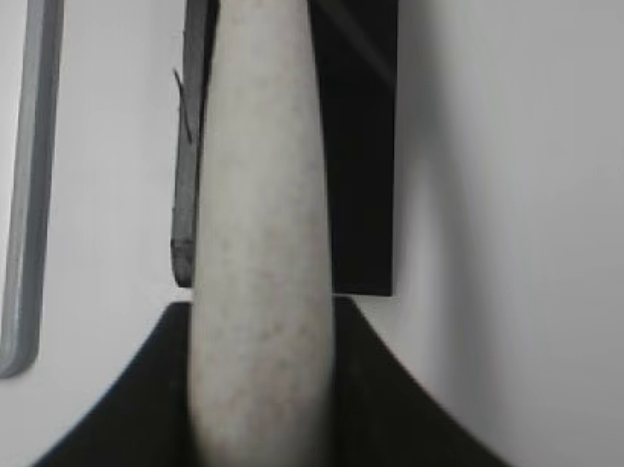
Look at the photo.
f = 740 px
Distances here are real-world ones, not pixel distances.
What's the spatial distance between the point at column 512, row 49 and the point at column 238, row 335? Reply in plain English.
=> About 0.217 meters.
Tell me the distance from the viewpoint to the point at column 608, row 382. Reply in plain English.
=> It's 0.263 meters away.
Which of these is closer to the viewer: the point at column 174, row 9 or the point at column 238, row 335? Reply in plain English.
=> The point at column 238, row 335, it seems.
At what distance from the camera does the point at column 87, row 43 appear? Reply in plain English.
=> Somewhere near 0.287 meters.
What's nearer the camera in this picture, the point at column 101, row 344 or the point at column 130, row 374? Reply in plain English.
=> The point at column 130, row 374 is nearer.
